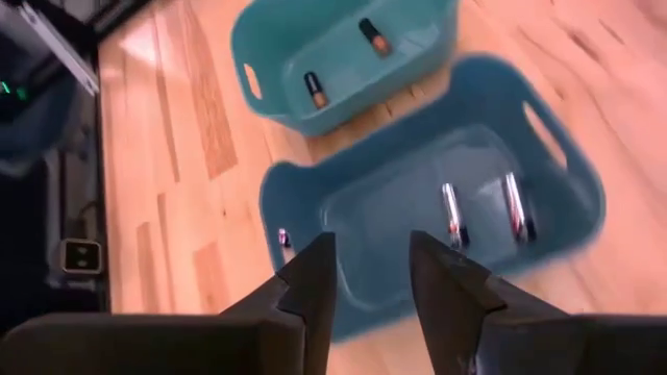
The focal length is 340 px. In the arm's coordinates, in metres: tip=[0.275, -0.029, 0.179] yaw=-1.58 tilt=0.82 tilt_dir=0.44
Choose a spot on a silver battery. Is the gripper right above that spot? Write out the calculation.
Silver battery: pixel (456, 230)
Where the gripper would land: (450, 289)
Error right in the image ~ 0.012 m
Error up in the image ~ 0.043 m
Image right, in the arm's axes = (cos(yaw), sin(yaw)) = (cos(-1.58), sin(-1.58)) = (-0.009, -1.000)
Image up, in the arm's axes = (-sin(yaw), cos(yaw)) = (1.000, -0.009)
Move = error right * image right + error up * image up = 0.012 * (-0.009, -1.000) + 0.043 * (1.000, -0.009) = (0.043, -0.012) m
Goal = tip + move = (0.275, -0.029) + (0.043, -0.012) = (0.318, -0.041) m
Distance to move = sqrt(0.043**2 + (-0.012)**2) = 0.045 m
Lined up (within 0.02 m)? 0.045 >= 0.02, so no
